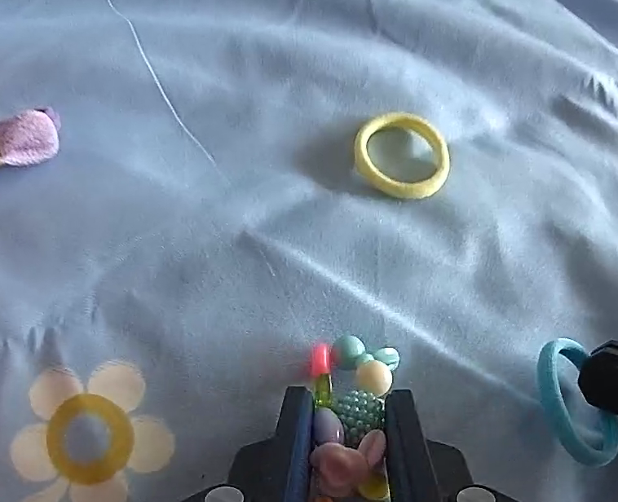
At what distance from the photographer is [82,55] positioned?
0.602 feet

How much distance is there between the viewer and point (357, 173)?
0.589ft

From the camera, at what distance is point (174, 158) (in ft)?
0.559

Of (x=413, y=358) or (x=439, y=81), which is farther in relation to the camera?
(x=439, y=81)

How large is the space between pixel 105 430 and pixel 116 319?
0.033 meters

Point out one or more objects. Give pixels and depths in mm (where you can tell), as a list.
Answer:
- beaded bracelet (348, 458)
- blue hair tie (575, 411)
- bed (224, 82): 190 mm
- yellow hair tie (402, 156)

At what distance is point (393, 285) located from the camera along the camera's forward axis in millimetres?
157

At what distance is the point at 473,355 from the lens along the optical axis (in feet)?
0.482

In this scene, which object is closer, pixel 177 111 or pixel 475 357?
pixel 475 357

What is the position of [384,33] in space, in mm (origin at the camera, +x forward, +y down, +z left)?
(221, -104, -34)

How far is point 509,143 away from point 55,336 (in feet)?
0.631

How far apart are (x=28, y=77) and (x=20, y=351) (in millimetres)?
114

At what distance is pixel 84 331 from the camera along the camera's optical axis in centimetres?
13.6

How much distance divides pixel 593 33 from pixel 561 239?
0.204 metres

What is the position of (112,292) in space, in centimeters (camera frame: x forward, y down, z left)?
(14.3, 1.2, 5.9)

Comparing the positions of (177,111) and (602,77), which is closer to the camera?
(177,111)

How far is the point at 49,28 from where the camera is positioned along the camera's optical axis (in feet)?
0.619

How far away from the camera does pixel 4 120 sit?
161mm
